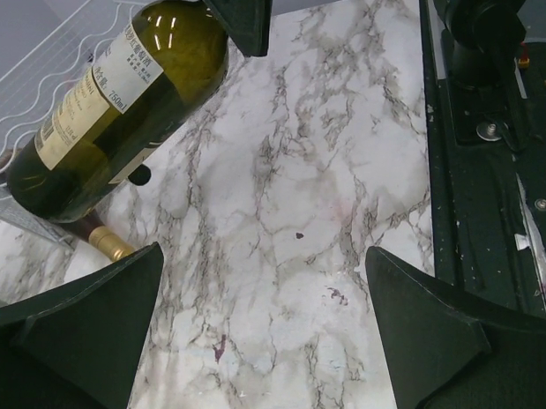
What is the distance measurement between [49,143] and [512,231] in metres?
0.408

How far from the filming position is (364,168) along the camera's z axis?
1.344 ft

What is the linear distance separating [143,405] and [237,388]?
0.107m

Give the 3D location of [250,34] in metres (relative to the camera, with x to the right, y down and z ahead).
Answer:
(-0.015, -0.112, 0.229)

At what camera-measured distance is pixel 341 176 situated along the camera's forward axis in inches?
16.33

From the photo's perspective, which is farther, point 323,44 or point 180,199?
point 323,44

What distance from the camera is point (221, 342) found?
1.179 ft

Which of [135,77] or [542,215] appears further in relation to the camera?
[542,215]

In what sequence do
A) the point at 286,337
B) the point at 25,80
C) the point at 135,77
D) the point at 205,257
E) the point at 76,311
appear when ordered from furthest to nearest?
the point at 25,80 → the point at 205,257 → the point at 286,337 → the point at 135,77 → the point at 76,311

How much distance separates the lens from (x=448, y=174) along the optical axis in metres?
0.370

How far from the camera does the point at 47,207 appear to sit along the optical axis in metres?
0.288

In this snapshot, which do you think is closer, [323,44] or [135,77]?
[135,77]

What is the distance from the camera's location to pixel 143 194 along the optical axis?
0.517m

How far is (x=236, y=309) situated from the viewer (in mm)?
373

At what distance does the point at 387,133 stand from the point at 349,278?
0.190 metres

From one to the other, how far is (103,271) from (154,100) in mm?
165

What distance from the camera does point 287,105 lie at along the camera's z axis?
0.512 m

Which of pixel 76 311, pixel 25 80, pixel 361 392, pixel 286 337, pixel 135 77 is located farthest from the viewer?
pixel 25 80

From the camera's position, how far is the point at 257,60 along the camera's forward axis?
23.41 inches

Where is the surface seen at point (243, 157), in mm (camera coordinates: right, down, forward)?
(-41, -66, 486)

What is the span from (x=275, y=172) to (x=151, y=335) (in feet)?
0.807

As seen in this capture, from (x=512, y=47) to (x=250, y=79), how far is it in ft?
1.194

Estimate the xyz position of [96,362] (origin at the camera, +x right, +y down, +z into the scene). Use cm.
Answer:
(-4.9, 4.4, 9.5)
